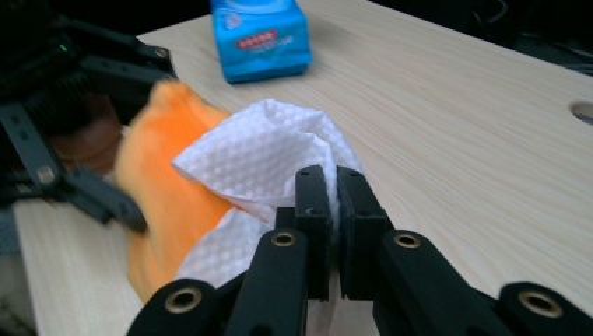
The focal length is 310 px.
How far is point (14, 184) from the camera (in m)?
0.13
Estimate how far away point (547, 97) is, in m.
0.35
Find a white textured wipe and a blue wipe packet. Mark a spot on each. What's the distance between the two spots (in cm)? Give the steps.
White textured wipe: pixel (279, 137), depth ~ 10.4 cm
Blue wipe packet: pixel (260, 25), depth ~ 34.9 cm
Gap in the image plane ~ 15.7 cm
Depth gap = 34.9 - 10.4 = 24.5 cm
Straight-line distance = sqrt(gap in the image plane**2 + depth gap**2) = sqrt(15.7**2 + 24.5**2) = 29.1 cm
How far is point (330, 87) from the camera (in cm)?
37.4
